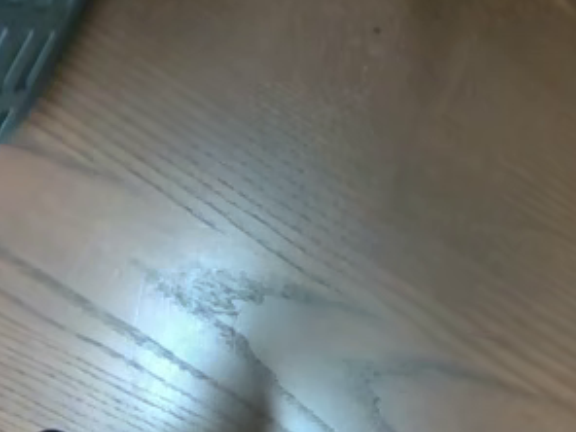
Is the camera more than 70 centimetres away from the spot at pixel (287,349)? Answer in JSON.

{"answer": false}

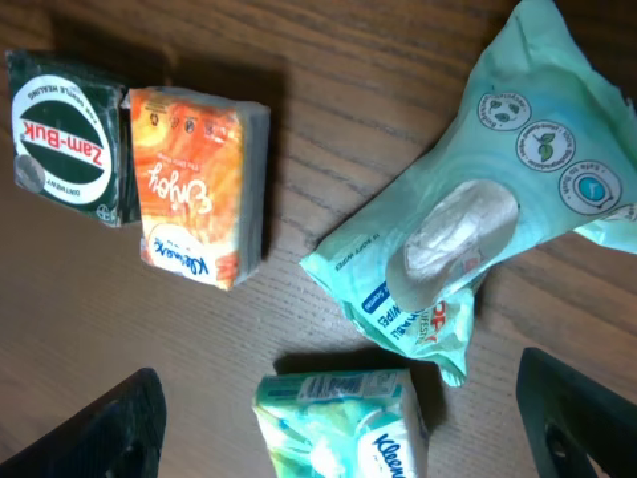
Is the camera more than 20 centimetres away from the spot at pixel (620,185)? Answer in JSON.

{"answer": false}

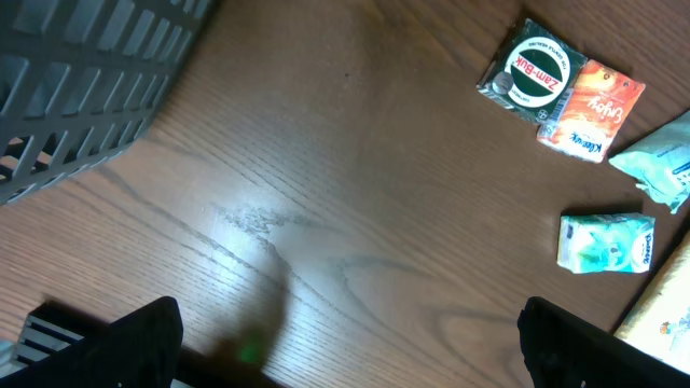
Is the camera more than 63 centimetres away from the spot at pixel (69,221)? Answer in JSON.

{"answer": false}

